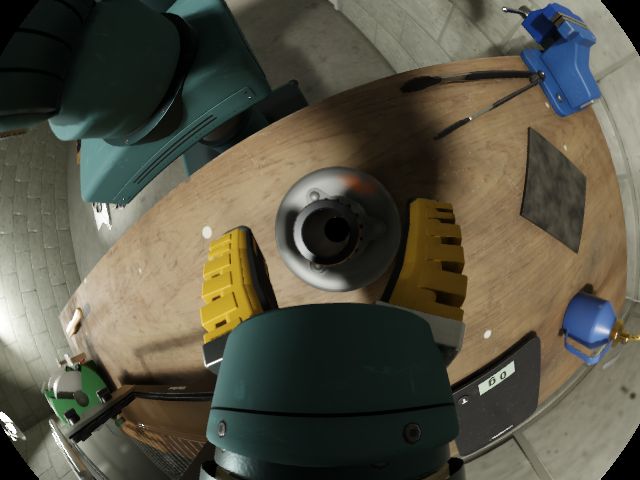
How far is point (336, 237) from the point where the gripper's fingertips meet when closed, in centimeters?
10.7

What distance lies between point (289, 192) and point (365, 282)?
10.3cm

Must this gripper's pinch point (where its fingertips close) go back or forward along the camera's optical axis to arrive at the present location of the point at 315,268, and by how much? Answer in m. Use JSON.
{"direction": "forward", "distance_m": 0.070}

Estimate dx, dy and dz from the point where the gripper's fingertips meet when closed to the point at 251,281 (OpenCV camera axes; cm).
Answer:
(-3.3, 1.6, -3.4)

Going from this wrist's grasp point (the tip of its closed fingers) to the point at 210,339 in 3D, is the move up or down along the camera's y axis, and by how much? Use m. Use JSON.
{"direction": "down", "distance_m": 0.032}

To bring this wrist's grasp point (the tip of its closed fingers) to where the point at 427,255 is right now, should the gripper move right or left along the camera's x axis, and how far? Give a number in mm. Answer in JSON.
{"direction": "right", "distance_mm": 32}

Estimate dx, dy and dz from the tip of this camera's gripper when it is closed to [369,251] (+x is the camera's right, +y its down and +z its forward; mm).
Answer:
(37, 9, 68)

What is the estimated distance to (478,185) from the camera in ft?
0.66

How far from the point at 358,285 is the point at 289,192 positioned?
0.333ft

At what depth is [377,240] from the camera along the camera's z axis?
185mm

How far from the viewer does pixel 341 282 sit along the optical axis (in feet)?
0.62

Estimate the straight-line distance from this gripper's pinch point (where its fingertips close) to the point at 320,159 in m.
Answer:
0.13

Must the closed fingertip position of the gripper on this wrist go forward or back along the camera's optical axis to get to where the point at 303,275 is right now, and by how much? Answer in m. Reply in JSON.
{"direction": "forward", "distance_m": 0.076}

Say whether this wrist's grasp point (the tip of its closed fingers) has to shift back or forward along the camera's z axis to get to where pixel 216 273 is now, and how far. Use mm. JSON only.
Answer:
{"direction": "back", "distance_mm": 27}

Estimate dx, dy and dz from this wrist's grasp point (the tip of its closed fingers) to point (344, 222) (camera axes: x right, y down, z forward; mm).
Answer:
(19, -18, 104)

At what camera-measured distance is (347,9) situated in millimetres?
905

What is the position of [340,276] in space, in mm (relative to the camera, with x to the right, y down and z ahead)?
(18, 32, 191)

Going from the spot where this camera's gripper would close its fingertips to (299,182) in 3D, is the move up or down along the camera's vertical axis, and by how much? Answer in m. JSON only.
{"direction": "up", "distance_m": 0.051}

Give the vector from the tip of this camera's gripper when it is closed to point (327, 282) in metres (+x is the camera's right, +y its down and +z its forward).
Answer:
(0.001, 0.036, 0.074)

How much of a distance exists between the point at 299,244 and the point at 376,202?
103 mm
